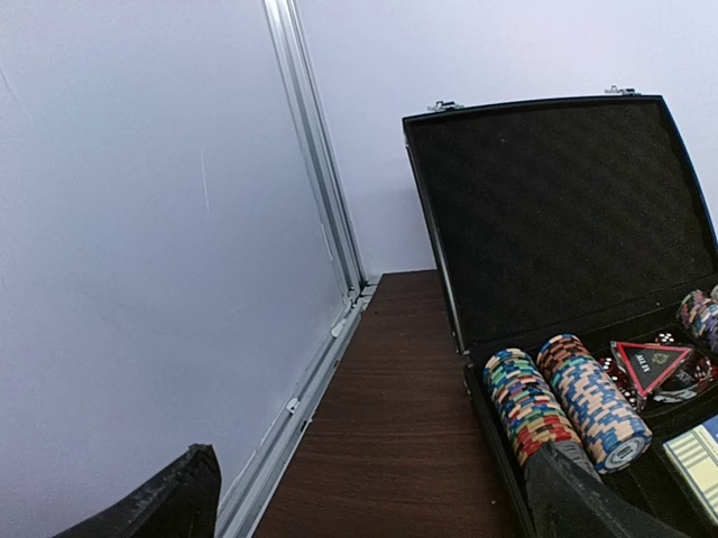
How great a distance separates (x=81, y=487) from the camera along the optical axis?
0.511 feet

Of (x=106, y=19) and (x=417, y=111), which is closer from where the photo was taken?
(x=106, y=19)

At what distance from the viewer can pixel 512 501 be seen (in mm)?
172

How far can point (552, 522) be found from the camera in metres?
0.08

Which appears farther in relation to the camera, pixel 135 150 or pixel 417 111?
pixel 417 111

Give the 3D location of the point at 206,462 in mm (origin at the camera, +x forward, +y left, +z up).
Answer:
(88, 44, -50)

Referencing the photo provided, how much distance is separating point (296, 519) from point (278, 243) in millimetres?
263

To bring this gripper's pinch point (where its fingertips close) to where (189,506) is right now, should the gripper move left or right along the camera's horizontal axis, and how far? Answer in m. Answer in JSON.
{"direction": "left", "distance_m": 0.046}

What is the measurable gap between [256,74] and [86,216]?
0.815ft

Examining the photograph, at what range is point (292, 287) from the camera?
0.40 m

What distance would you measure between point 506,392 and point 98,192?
11.41 inches

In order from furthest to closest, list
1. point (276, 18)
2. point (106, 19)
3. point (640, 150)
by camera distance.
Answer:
point (276, 18) → point (640, 150) → point (106, 19)

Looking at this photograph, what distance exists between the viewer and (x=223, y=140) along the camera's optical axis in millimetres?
302

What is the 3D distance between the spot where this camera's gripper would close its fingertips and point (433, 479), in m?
0.16

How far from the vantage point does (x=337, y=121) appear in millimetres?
458

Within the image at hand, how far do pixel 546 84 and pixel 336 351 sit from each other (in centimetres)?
38.9

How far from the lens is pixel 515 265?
0.934 ft

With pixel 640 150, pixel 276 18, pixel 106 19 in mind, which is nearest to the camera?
pixel 106 19

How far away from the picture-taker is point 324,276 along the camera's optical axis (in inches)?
18.59

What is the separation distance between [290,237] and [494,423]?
0.28 metres

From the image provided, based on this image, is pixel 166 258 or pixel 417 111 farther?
pixel 417 111

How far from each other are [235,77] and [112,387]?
0.956 ft

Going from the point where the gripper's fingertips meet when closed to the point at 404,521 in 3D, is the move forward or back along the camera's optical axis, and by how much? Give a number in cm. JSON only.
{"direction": "forward", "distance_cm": 10.6}

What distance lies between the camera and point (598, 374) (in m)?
0.21

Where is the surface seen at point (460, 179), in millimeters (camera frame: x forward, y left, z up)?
(294, -74, 82)

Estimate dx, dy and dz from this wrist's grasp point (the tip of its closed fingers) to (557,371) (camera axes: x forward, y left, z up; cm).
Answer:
(14.1, -12.8, -1.1)

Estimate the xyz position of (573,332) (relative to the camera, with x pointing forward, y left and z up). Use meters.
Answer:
(0.265, -0.160, -0.041)
